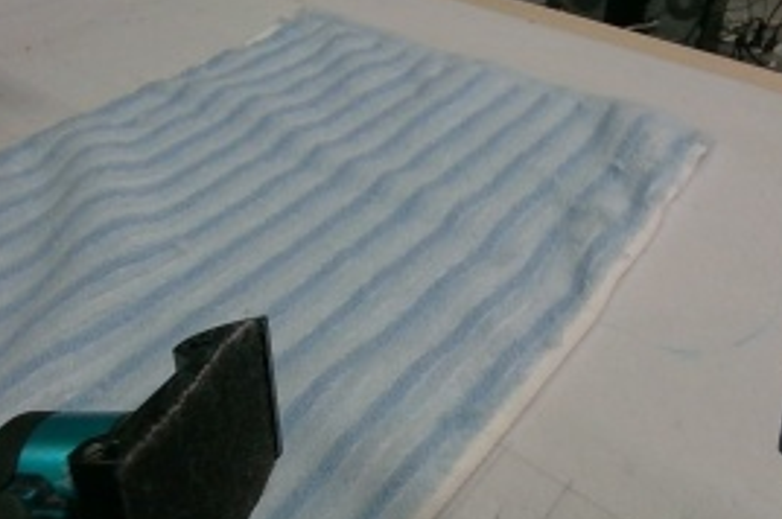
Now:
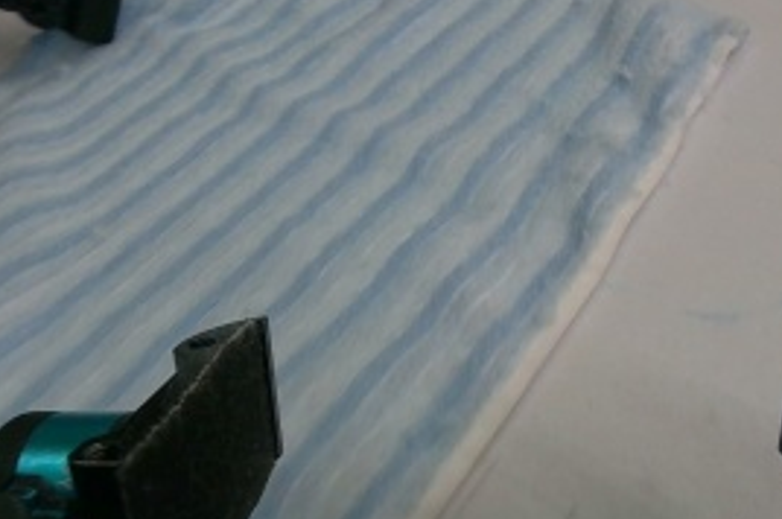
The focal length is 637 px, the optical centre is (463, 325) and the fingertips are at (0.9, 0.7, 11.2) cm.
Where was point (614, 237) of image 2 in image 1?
[608, 287]
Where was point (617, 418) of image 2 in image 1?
[607, 420]
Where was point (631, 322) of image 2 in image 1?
[620, 350]
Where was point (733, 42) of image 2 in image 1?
[703, 149]
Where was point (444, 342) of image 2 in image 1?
[474, 352]
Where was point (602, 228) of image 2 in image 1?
[599, 279]
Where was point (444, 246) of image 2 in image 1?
[474, 282]
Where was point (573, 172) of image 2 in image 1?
[577, 236]
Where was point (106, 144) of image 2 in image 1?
[183, 178]
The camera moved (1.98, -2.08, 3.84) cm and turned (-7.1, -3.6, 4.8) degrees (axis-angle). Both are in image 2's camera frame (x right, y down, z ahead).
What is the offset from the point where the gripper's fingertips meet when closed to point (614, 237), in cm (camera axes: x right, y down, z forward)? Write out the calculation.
Match in image 1: (608, 287)
Lens distortion: small
Corrected for the turn = (608, 287) rotated by (7.1, 3.6, -4.8) degrees = (646, 191)
Disparity in y = 191 − 237 = -46 px
Pixels from centre = 191 − 325 = -134 px
Depth = (focal length × move down − pixels from centre × move ahead) ÷ disparity = (637 × (-2.08) − (-134) × 3.84) ÷ (-46) = (-1324.96 − (-514.56)) ÷ (-46) = -810.4 ÷ (-46) = 17.6 cm
Right of the camera = (x − centre x) × depth ÷ focal length = (614 − 463) × 17.6 ÷ 637 = 4.2 cm
Down from the camera = (y − centre y) × depth ÷ focal length = (237 − 325) × 17.6 ÷ 637 = -2.4 cm
From the fingertips = (right, down, depth) − fingertips = (4.2, -2.4, 17.6) − (0.9, 0.7, 11.2) = (3.3, -3.1, 6.4) cm
Would closing now pinch that exact spot? no
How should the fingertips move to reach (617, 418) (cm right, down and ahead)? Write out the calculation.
Match in image 1: (607, 420)
Lens distortion: small
Corrected for the turn = (607, 420) rotated by (7.1, 3.6, -4.8) degrees = (652, 327)
Disparity in y = 327 − 418 = -91 px
Pixels from centre = 327 − 325 = 2 px
Depth = (focal length × move down − pixels from centre × move ahead) ÷ disparity = (637 × (-2.08) − 2 × 3.84) ÷ (-91) = (-1324.96 − 7.68) ÷ (-91) = -1332.64 ÷ (-91) = 14.6 cm
Right of the camera = (x − centre x) × depth ÷ focal length = (617 − 463) × 14.6 ÷ 637 = 3.5 cm
Down from the camera = (y − centre y) × depth ÷ focal length = (418 − 325) × 14.6 ÷ 637 = 2.1 cm
From the fingertips = (right, down, depth) − fingertips = (3.5, 2.1, 14.6) − (0.9, 0.7, 11.2) = (2.6, 1.4, 3.4) cm
Would closing now pinch that exact spot? no
